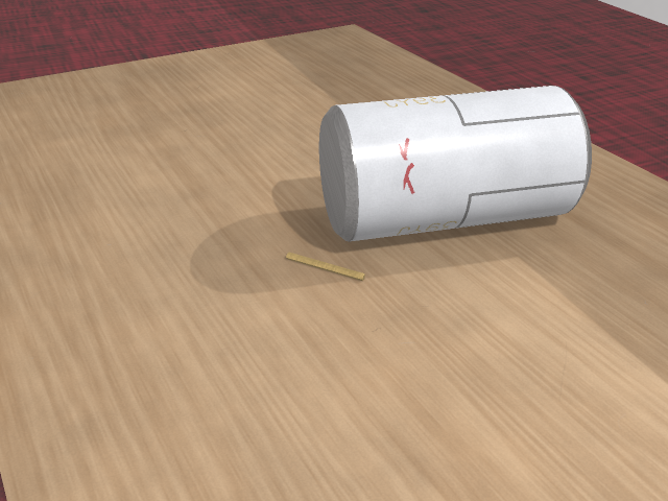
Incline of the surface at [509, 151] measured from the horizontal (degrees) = 60°
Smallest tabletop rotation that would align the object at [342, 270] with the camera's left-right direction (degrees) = 27°
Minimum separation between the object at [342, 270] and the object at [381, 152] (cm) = 1.5cm
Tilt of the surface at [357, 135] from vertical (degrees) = 58°
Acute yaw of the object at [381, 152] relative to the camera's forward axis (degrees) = 77°
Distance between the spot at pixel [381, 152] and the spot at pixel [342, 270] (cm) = 5.7cm
